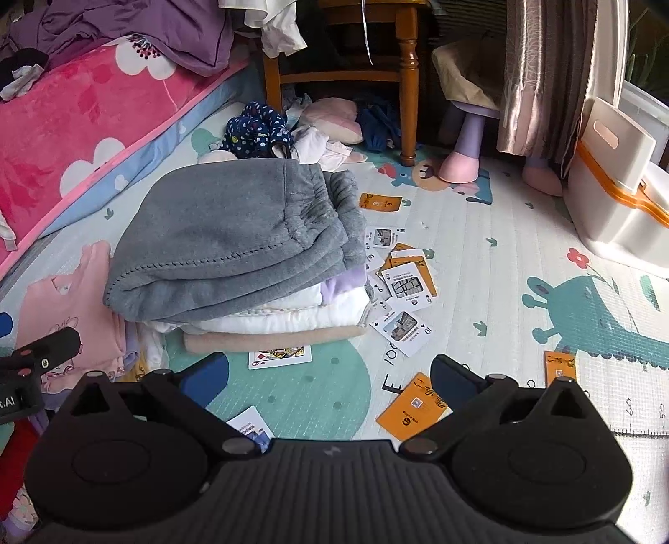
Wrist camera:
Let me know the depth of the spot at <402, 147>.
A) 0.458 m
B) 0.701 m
B)
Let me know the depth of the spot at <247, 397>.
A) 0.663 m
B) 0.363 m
B)
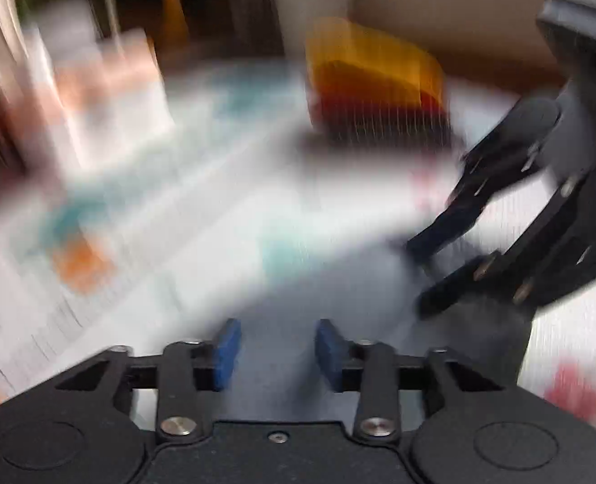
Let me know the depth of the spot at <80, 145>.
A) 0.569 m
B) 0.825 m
A)
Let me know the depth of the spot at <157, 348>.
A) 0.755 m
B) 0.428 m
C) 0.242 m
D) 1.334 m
C)
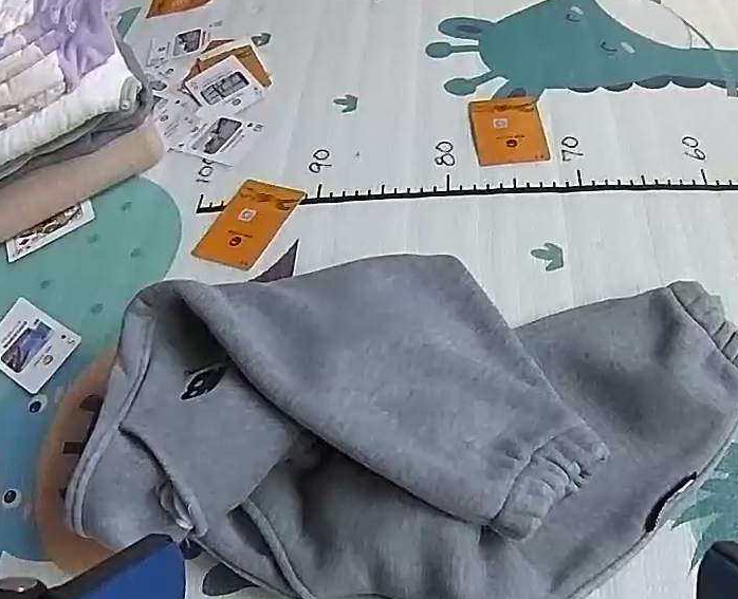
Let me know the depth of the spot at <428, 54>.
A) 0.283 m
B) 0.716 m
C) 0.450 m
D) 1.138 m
B)
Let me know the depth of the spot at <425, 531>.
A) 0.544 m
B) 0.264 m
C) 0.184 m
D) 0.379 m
D)
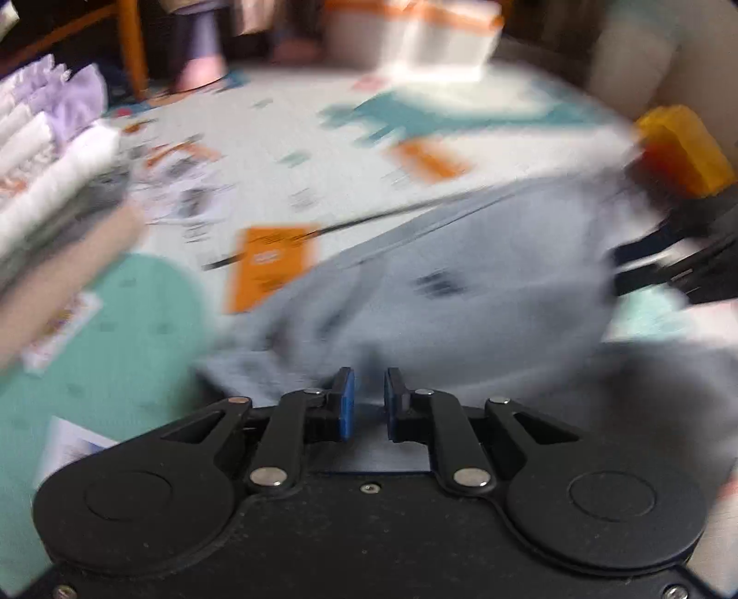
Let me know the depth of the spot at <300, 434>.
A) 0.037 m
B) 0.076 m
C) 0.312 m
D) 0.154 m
B)
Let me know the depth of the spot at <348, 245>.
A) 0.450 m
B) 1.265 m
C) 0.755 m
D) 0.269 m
D)
